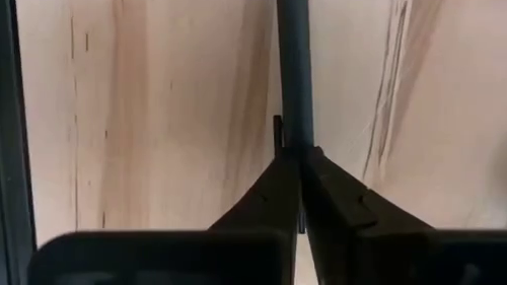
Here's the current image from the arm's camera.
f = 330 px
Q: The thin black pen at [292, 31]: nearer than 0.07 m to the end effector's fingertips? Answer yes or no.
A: Yes
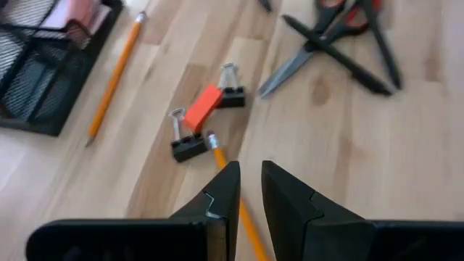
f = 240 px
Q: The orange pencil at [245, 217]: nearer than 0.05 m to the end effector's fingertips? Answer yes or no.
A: No
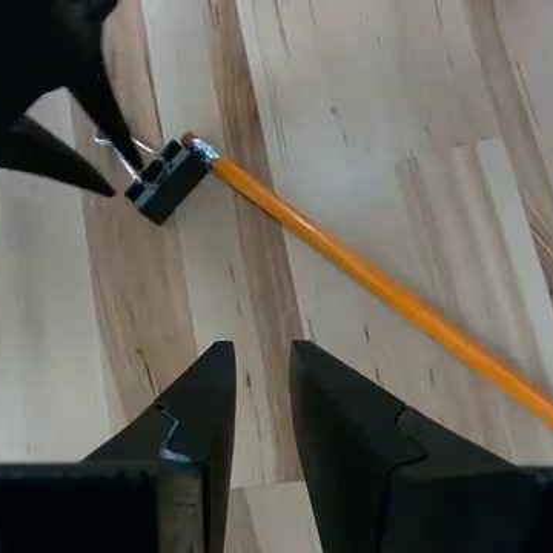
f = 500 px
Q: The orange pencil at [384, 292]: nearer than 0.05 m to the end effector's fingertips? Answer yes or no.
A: No
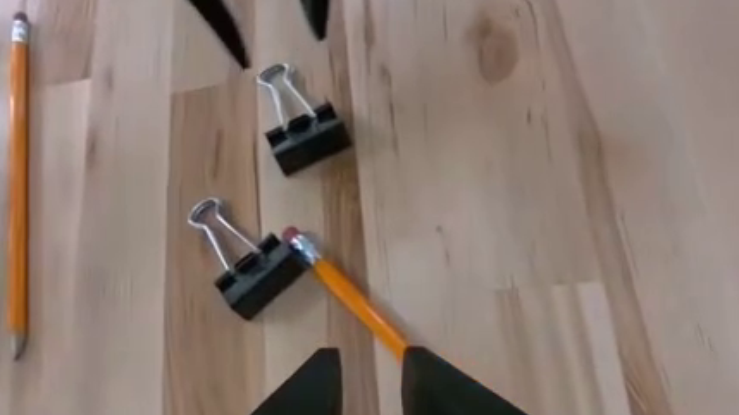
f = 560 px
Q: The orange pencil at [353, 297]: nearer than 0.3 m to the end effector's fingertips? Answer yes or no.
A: Yes
